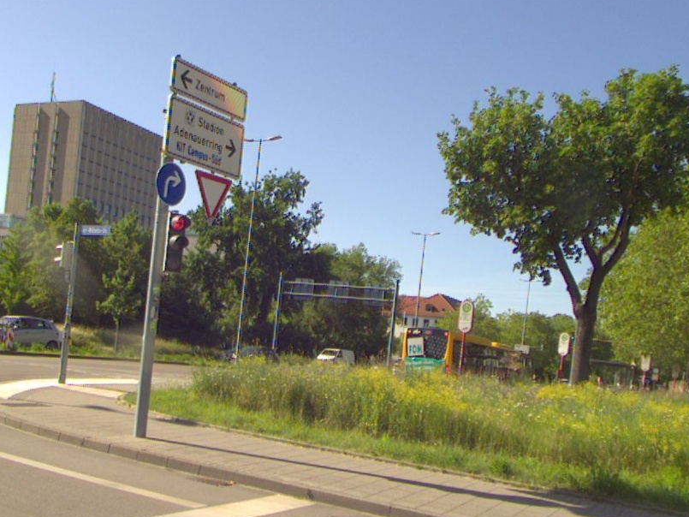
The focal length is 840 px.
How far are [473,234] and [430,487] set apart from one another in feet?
63.7

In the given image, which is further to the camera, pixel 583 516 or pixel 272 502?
pixel 583 516

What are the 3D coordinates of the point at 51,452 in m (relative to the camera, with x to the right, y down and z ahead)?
(-3.74, 2.37, 10.28)

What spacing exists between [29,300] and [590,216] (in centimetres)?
6237

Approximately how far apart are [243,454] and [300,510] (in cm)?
300

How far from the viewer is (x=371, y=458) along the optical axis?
1231 cm

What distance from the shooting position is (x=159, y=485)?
8.98 m

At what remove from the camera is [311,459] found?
11780 mm

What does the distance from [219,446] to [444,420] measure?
3854mm

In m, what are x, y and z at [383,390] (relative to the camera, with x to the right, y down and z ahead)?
(0.66, 2.21, 14.71)

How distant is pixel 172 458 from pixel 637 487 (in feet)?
20.1

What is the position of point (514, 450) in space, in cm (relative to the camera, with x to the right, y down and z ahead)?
(261, 288, 1331)

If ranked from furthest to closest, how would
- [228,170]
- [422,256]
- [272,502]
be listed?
[422,256] > [228,170] > [272,502]

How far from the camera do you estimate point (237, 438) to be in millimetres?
12832

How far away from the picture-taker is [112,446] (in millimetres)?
10828

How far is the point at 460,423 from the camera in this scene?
13740 millimetres

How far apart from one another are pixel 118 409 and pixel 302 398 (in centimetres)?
338

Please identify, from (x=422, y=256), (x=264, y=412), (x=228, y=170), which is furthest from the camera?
(x=422, y=256)

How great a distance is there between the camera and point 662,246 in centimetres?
5060

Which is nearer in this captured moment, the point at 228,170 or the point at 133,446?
the point at 133,446

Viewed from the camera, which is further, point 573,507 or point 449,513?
point 573,507

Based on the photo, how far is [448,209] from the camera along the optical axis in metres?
27.8

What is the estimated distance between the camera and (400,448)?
12684 millimetres
